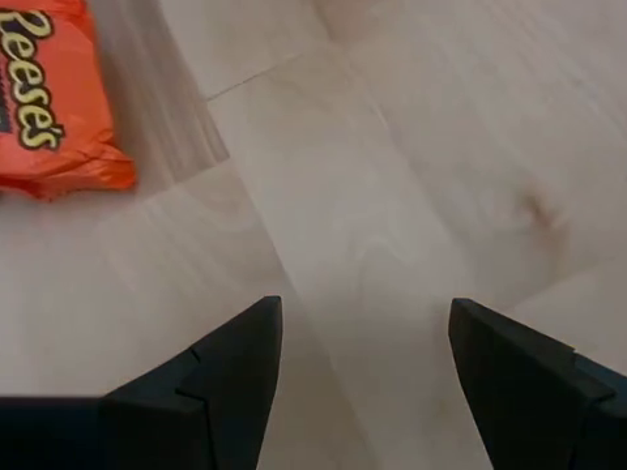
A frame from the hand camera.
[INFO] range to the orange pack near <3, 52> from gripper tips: 12.4 centimetres.
